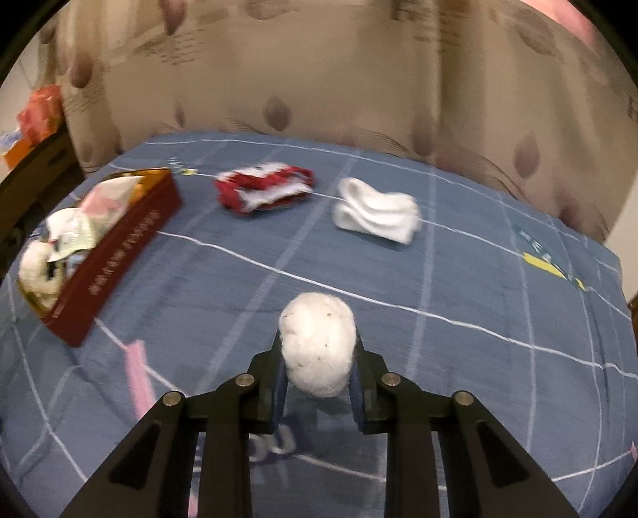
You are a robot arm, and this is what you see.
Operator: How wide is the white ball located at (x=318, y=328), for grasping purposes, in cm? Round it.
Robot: 3 centimetres wide.
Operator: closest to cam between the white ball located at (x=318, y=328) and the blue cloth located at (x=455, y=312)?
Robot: The white ball is nearer the lens.
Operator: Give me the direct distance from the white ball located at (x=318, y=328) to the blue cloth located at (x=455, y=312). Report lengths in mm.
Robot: Close to 140 millimetres.
